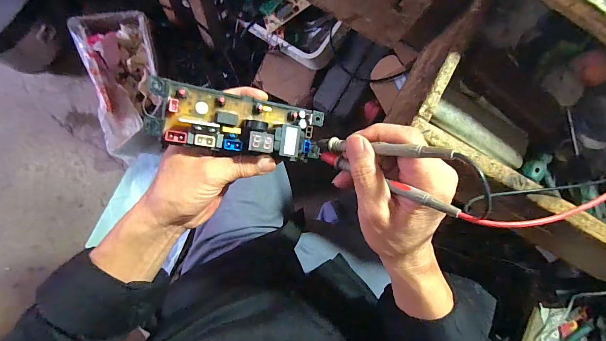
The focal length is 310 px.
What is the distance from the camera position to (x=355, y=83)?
768mm

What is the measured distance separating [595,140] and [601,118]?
0.030 metres

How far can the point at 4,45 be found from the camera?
0.802 m

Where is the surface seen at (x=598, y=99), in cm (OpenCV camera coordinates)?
(40.3, -9.6, 42.4)

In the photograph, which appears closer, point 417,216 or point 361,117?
point 417,216

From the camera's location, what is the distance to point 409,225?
0.799ft

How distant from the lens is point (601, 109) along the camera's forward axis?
0.425 meters

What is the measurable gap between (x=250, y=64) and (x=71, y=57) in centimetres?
53.9

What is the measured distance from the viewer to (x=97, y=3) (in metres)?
0.881

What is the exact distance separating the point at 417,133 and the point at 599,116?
0.380 meters

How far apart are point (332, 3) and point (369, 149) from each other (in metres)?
0.273

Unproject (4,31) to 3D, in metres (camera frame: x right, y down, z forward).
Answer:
(-0.756, -0.351, 0.787)

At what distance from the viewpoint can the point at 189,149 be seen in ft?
0.918

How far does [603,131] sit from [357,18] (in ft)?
1.227

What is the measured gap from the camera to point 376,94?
725mm

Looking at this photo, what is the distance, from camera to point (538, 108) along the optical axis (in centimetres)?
42.3

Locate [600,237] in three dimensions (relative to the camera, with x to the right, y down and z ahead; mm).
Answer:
(316, 71, 331)

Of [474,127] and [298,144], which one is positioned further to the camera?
[474,127]

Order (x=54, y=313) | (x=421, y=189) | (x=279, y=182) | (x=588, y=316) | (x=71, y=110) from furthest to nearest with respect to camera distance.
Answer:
(x=71, y=110), (x=588, y=316), (x=279, y=182), (x=54, y=313), (x=421, y=189)

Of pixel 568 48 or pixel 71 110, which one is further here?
pixel 71 110

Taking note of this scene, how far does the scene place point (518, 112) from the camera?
1.393 feet

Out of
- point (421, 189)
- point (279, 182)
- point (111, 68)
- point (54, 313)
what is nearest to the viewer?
point (421, 189)

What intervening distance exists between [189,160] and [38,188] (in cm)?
95.8
